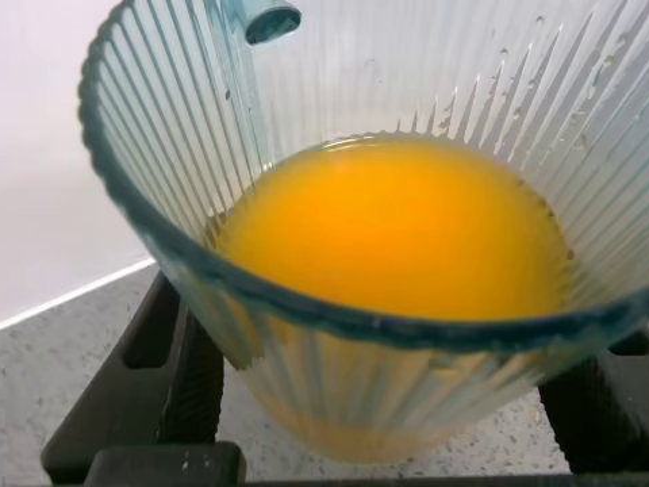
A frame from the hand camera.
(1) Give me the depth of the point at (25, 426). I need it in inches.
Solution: About 10.6 inches
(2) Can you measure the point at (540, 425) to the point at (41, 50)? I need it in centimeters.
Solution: About 31.9 centimeters
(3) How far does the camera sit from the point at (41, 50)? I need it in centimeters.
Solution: About 22.7 centimeters
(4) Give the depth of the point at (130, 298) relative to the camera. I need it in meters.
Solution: About 0.318 meters
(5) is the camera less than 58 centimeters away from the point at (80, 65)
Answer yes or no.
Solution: Yes
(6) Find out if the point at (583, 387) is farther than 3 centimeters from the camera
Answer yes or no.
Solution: Yes
